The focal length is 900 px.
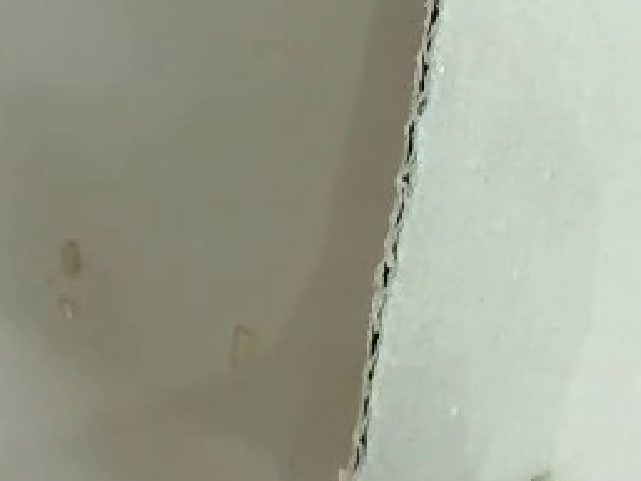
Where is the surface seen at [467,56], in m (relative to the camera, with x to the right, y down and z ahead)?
(0.018, -0.022, 0.107)

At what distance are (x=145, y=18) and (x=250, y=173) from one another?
0.179ft

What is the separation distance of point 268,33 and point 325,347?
9.8 centimetres

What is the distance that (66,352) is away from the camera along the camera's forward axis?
251 mm

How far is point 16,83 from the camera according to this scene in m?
0.236

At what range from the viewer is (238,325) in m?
0.268

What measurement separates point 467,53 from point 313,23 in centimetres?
16.4

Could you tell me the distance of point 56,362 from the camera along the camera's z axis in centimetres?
25.0

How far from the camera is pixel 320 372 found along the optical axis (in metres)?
0.280

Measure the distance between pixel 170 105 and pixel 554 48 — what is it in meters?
0.149

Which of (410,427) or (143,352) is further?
(143,352)

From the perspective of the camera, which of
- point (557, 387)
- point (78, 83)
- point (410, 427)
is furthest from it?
point (78, 83)

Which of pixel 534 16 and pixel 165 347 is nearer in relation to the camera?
pixel 534 16

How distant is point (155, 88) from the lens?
25.0 centimetres

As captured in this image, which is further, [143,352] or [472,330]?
[143,352]

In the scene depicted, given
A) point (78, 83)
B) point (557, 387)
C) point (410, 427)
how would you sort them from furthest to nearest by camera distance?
point (78, 83) → point (557, 387) → point (410, 427)

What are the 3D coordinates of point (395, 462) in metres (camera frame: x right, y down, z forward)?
(0.009, 0.027, 0.108)

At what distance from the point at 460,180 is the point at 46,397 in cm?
17.9

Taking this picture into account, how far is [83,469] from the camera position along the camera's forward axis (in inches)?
10.11

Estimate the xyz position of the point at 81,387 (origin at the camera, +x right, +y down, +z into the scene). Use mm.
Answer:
(-70, 43, 254)

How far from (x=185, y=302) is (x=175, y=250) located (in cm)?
1.6

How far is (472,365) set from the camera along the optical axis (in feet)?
0.391

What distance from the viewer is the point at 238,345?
26.9 centimetres
